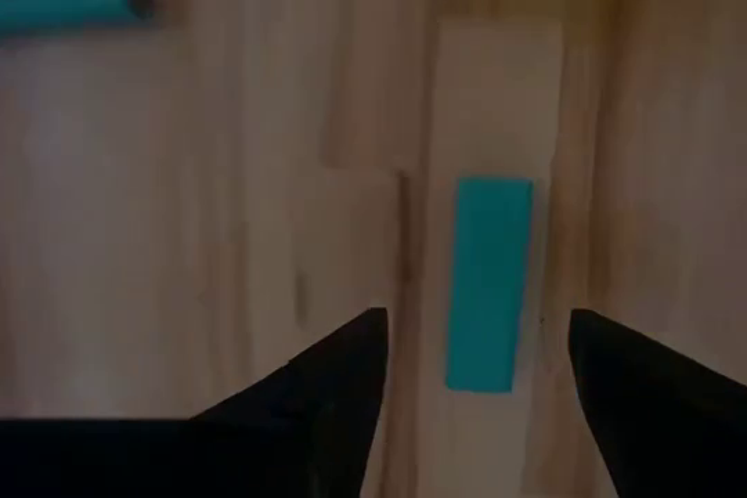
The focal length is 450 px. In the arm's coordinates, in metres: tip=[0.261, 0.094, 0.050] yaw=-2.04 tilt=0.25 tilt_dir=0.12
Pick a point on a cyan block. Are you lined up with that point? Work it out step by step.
Cyan block: at (489, 282)
Going straight down, the gripper lands at: (489, 288)
Offset right in the image ≈ 0.000 m
Offset up in the image ≈ 0.002 m
Image right, in the arm's axes = (cos(yaw), sin(yaw)) = (cos(-2.04), sin(-2.04)) = (-0.452, -0.892)
Image up, in the arm's axes = (-sin(yaw), cos(yaw)) = (0.892, -0.452)
Move = offset right × image right + offset up × image up = 0.000 × (-0.452, -0.892) + 0.002 × (0.892, -0.452) = (0.002, -0.001) m
Target = tip + move = (0.261, 0.094) + (0.002, -0.001) = (0.263, 0.093) m
Length of the move = √(0.002² + (-0.001)²) = 0.002 m
Lined up (within 0.02 m)? 0.002 < 0.02, so yes
